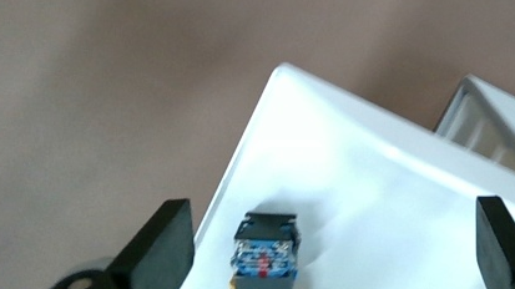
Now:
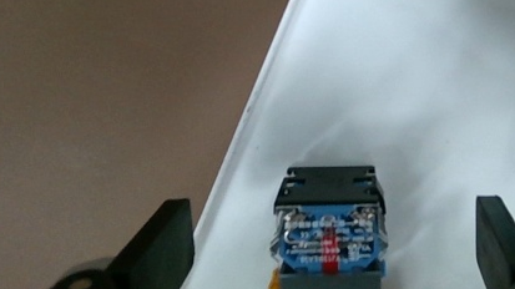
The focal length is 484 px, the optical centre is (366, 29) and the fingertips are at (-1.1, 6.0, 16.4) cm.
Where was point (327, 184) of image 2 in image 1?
[265, 227]
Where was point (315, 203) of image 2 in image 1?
[256, 239]
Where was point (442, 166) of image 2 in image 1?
[336, 217]
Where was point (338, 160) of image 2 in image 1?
[275, 209]
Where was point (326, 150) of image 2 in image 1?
[269, 203]
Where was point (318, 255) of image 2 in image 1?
[256, 267]
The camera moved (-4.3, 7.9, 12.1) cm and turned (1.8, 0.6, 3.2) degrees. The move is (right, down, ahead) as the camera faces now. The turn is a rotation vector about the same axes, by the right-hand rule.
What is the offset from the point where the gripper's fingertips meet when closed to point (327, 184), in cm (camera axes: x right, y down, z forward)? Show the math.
In image 1: (265, 227)
Lens distortion: small
With the camera's turn undone = (265, 227) rotated by (-1.8, -0.6, -3.2) degrees = (270, 251)
Parallax in y = 251 - 184 = 67 px
Pixels from centre = 251 - 29 = 222 px
Depth = (focal length × move down - pixels from centre × move ahead) / parallax = (484 × 7.9 - 222 × 12.1) / 67 = (3823.6 - 2686.2) / 67 = 1137.4 / 67 = 17.0 cm
Right of the camera = (x - centre x) × depth / focal length = (327 - 366) × 17.0 / 484 = -1.4 cm
Down from the camera = (y - centre y) × depth / focal length = (184 - 29) × 17.0 / 484 = 5.4 cm
Offset = (right, down, depth) - fingertips = (-1.4, 5.4, 17.0) - (-1.1, 6.0, 16.4) = (-0.3, -0.6, 0.6) cm
Would closing now pinch that exact spot? maybe
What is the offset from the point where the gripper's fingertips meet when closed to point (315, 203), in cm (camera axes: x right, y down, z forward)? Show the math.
In image 1: (256, 239)
Lens distortion: small
With the camera's turn undone = (256, 239) rotated by (-1.8, -0.6, -3.2) degrees = (262, 264)
Parallax in y = 264 - 203 = 61 px
Pixels from centre = 264 - 29 = 235 px
Depth = (focal length × move down - pixels from centre × move ahead) / parallax = (484 × 7.9 - 235 × 12.1) / 61 = (3823.6 - 2843.5) / 61 = 980.1 / 61 = 16.1 cm
Right of the camera = (x - centre x) × depth / focal length = (315 - 366) × 16.1 / 484 = -1.7 cm
Down from the camera = (y - centre y) × depth / focal length = (203 - 29) × 16.1 / 484 = 5.8 cm
Offset = (right, down, depth) - fingertips = (-1.7, 5.8, 16.1) - (-1.1, 6.0, 16.4) = (-0.6, -0.2, -0.3) cm
Would closing now pinch that exact spot? yes
